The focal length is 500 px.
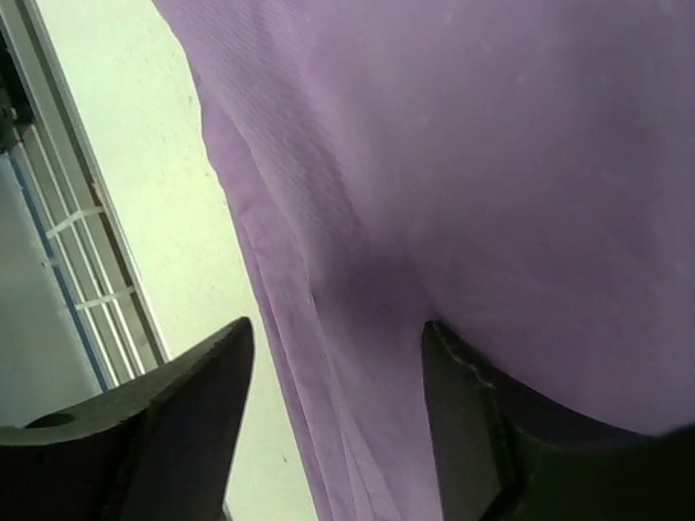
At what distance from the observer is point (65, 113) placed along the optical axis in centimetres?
27.0

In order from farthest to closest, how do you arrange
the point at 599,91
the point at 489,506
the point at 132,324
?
the point at 132,324 → the point at 599,91 → the point at 489,506

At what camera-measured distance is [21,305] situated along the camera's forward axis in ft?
1.406

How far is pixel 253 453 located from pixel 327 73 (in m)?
0.184

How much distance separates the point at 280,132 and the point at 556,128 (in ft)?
0.254

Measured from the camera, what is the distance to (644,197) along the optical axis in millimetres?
104

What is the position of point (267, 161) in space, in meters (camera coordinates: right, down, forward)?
(-0.024, -0.030, 0.154)

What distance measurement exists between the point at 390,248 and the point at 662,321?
2.72 inches

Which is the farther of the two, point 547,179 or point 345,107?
point 345,107

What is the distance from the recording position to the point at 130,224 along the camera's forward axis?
0.257m

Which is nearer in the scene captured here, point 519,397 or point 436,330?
point 519,397

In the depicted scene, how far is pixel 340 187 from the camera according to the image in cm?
14.6

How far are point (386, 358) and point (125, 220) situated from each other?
172 millimetres

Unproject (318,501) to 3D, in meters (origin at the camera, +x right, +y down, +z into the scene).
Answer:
(-0.012, 0.102, 0.209)

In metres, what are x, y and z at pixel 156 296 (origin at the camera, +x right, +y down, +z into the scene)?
(-0.099, 0.019, 0.262)

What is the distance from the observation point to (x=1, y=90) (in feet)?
0.994

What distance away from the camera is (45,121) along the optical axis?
29.5 cm

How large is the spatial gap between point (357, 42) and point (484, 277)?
0.227 feet

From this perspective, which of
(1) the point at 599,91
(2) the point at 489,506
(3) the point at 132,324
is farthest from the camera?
(3) the point at 132,324

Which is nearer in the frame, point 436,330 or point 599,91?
point 599,91

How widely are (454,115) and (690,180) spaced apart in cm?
5.2

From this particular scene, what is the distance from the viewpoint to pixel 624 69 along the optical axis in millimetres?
101

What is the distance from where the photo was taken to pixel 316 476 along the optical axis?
0.206m
